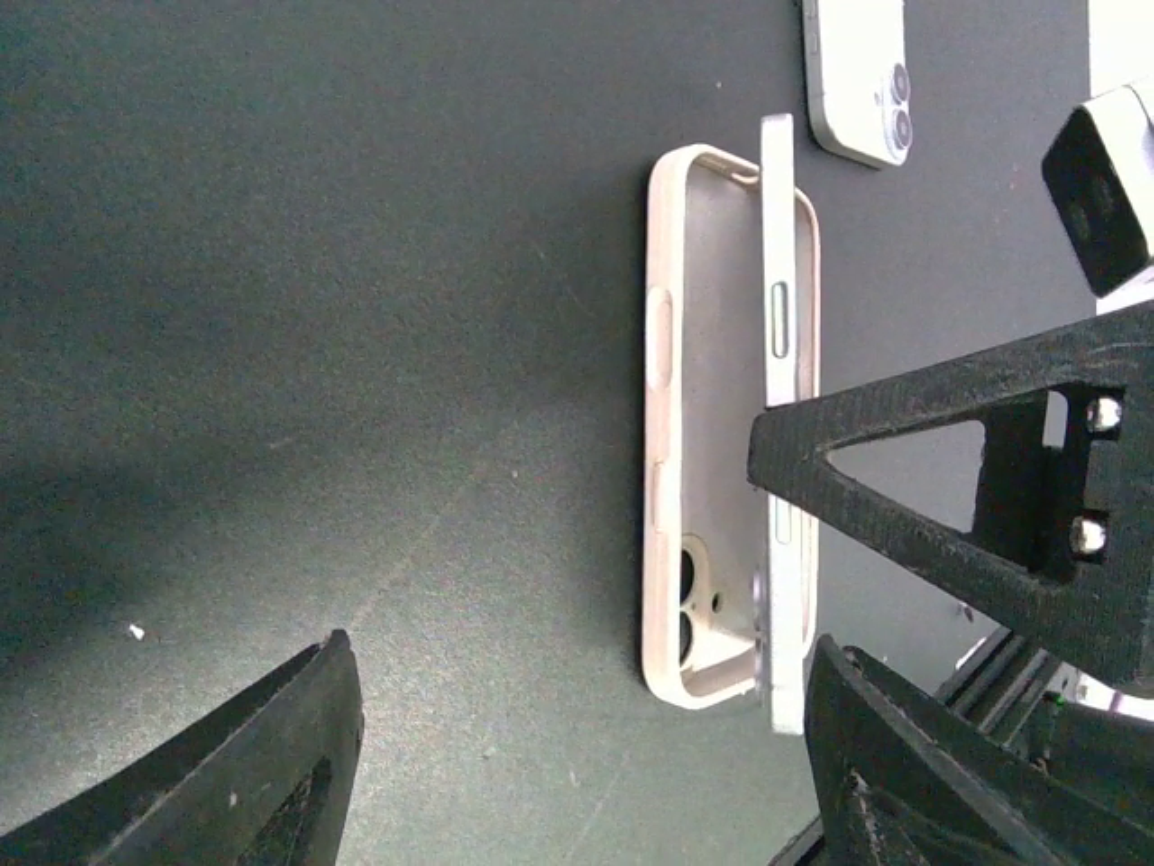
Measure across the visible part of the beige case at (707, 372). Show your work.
True size: about 15.1 cm
Endpoints: (704, 706), (710, 147)
Apparent size = sqrt((710 - 704)^2 + (706 - 147)^2) = 559 px
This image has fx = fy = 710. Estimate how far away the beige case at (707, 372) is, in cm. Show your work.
Depth = focal length * true size / apparent size = 710 * 15.1 / 559 = 19.2 cm
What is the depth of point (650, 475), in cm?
18.4
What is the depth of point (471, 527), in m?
0.15
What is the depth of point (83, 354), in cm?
10.3
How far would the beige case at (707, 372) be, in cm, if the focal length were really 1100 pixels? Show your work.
Depth = focal length * true size / apparent size = 1100 * 15.1 / 559 = 29.7 cm
